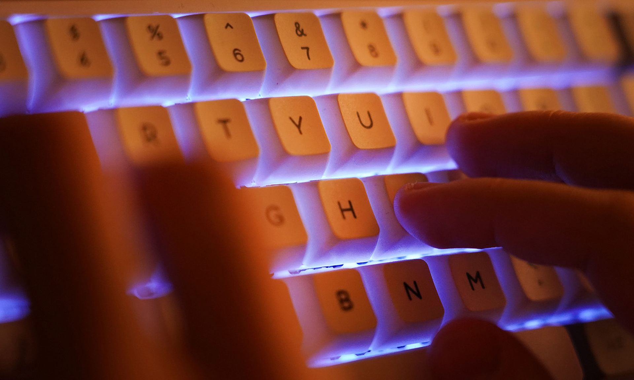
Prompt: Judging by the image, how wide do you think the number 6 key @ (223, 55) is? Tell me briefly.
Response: Maybe 1.9 cm.

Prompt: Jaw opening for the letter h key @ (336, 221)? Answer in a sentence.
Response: My estimate is 1.8 cm.

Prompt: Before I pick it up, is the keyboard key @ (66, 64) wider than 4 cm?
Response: no

